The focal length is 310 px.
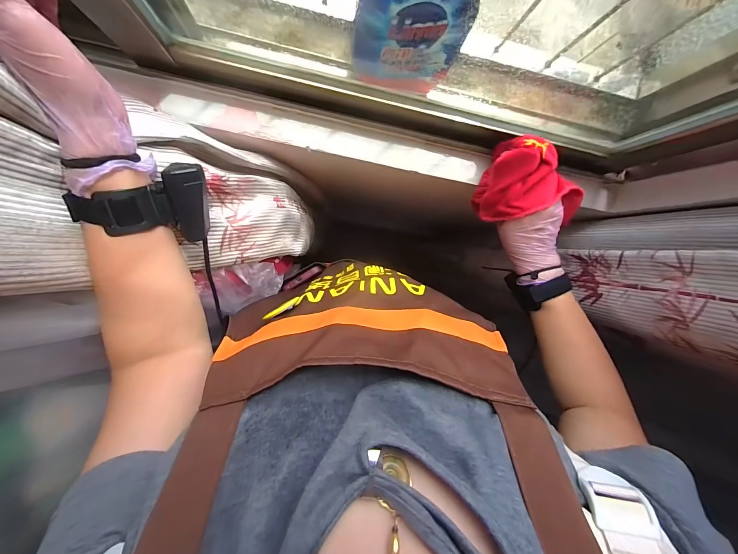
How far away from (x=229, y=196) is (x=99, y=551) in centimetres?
32.7

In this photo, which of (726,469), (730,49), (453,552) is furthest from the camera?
(726,469)

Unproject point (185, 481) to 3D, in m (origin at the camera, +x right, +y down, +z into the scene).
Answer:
(-0.105, 0.117, 0.177)

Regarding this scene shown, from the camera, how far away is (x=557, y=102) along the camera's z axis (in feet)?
1.547

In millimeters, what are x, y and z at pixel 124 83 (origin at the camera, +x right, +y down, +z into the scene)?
(-314, -248, 400)

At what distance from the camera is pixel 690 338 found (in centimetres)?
33.3

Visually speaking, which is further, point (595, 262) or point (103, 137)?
point (595, 262)

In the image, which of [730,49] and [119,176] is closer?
[119,176]

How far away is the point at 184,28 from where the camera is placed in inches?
13.04

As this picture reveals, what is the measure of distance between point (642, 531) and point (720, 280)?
0.281 meters

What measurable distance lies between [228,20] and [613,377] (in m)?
0.657

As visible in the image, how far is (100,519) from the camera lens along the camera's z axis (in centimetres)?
19.1

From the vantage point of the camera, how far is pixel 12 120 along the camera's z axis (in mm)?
208

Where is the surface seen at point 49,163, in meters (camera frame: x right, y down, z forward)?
(-0.245, -0.087, 0.239)

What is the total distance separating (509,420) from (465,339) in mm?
78

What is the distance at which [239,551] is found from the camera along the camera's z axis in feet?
0.484

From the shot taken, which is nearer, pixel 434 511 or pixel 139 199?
pixel 434 511

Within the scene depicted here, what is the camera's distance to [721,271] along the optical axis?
31.3 centimetres

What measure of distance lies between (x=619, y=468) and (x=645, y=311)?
0.769ft

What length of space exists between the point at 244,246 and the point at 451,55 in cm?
34.3

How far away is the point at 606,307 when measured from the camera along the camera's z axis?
433mm

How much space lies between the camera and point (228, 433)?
0.643 ft

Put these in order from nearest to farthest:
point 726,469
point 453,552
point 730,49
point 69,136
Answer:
point 453,552
point 69,136
point 730,49
point 726,469
